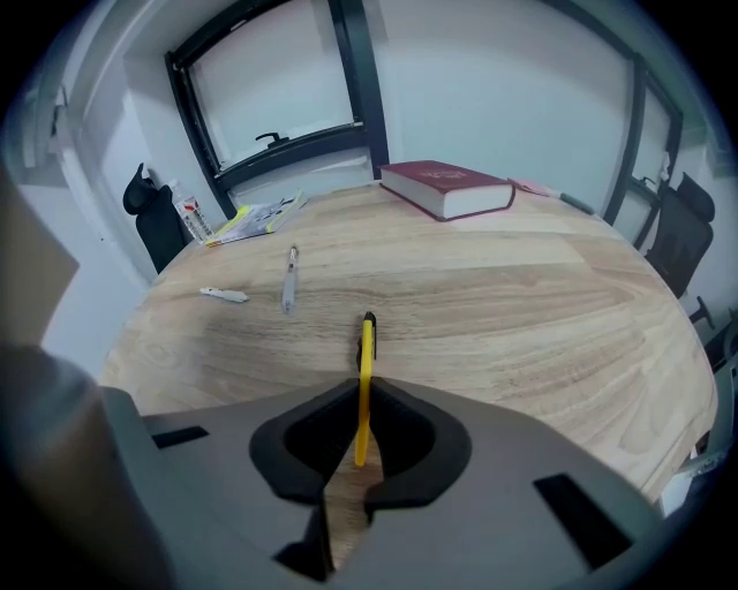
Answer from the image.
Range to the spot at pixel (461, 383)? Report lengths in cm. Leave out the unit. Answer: 10.0
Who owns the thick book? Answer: I can't tell from the photo who owns it.
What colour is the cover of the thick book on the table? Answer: Dark red
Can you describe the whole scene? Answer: A gripper is reaching over a light wooden table in a room with white walls and dark-framed windows. A few small items and a thick book are spread over the tabletop. Dark office chairs stand on either side in the background.
